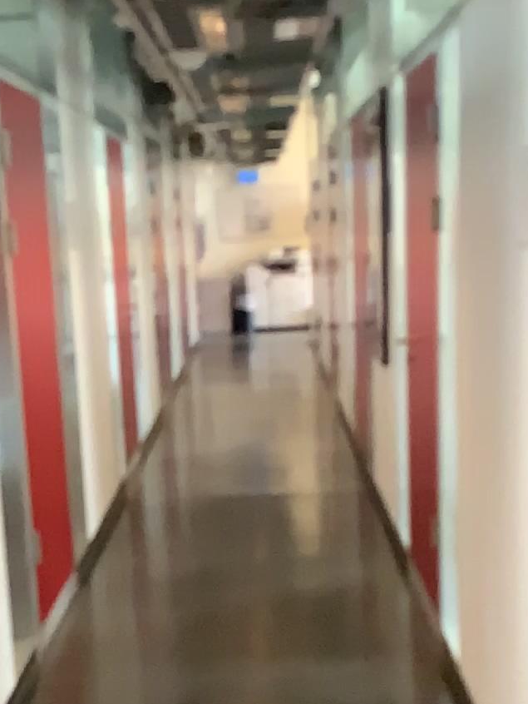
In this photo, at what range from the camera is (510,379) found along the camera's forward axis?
3401 millimetres

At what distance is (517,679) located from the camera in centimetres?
327

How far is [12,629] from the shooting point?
4606 millimetres

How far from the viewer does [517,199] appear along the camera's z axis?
10.8ft

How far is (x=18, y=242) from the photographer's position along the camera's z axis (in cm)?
492

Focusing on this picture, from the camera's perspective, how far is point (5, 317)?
4695mm

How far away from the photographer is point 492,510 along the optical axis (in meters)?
3.74
